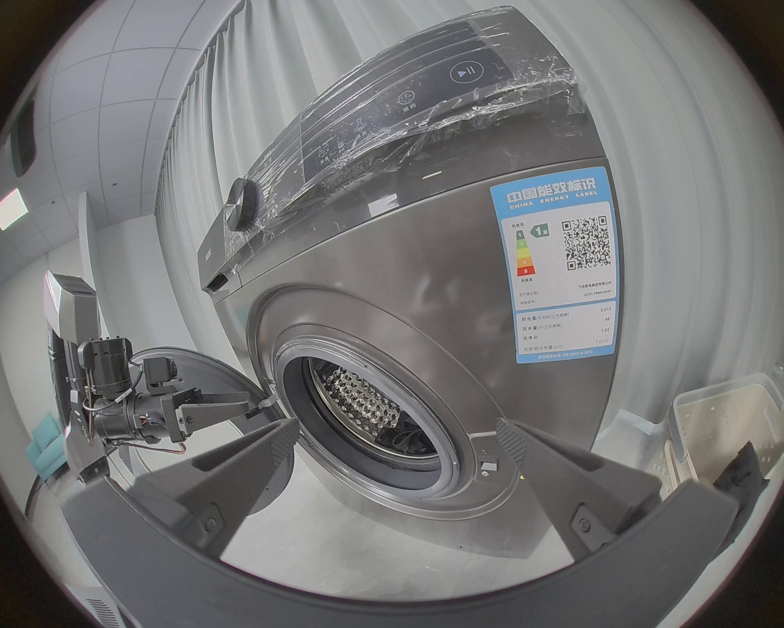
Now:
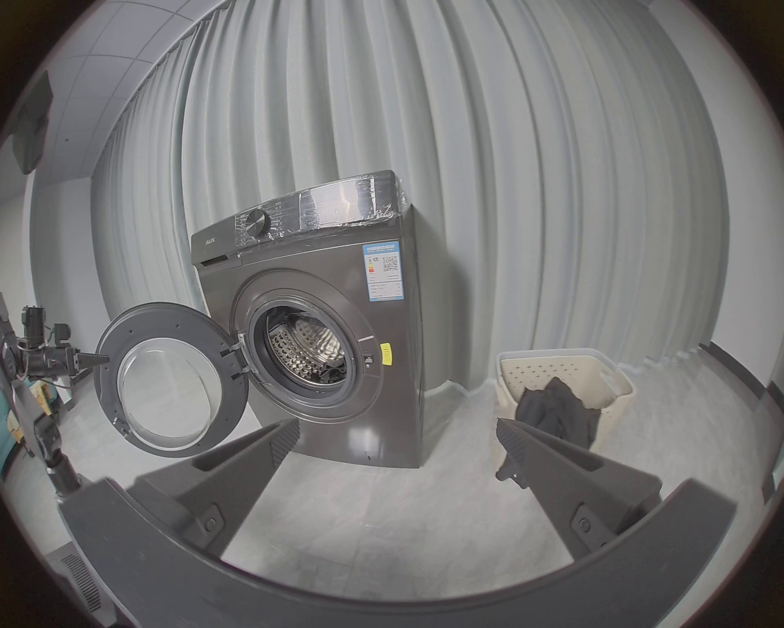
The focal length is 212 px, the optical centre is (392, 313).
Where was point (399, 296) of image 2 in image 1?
[606, 345]
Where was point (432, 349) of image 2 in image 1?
hidden
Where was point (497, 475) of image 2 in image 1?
out of view
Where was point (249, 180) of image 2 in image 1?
hidden
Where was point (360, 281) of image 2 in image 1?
[489, 307]
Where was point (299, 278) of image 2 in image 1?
[328, 304]
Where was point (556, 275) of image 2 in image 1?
[716, 258]
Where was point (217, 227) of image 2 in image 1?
[212, 233]
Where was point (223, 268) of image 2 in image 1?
[228, 294]
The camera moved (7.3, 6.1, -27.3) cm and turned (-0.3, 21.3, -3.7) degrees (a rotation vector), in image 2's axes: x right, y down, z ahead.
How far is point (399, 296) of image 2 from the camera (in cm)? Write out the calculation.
In image 1: (606, 345)
Lens distortion: too large to triangulate
Estimated depth: about 41.2 cm
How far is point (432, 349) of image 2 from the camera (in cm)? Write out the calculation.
In image 1: hidden, so can't triangulate
Estimated depth: about 93.0 cm
